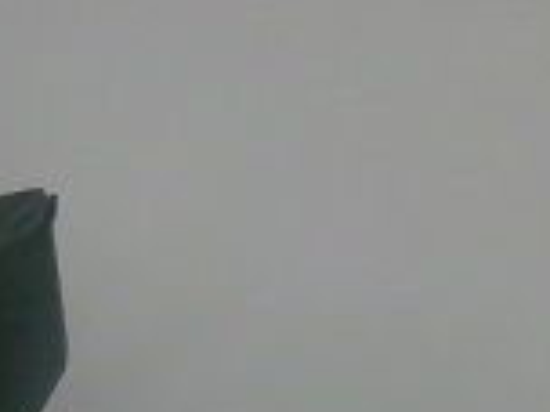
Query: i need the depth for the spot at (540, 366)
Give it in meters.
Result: 0.197 m
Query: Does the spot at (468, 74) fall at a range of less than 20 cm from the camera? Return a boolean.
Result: false
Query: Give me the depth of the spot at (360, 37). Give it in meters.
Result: 0.321 m
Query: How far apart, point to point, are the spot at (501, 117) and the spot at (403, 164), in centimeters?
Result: 5.3 cm
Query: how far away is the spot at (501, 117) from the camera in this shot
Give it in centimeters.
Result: 28.6 cm
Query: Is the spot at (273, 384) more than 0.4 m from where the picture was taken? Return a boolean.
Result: false
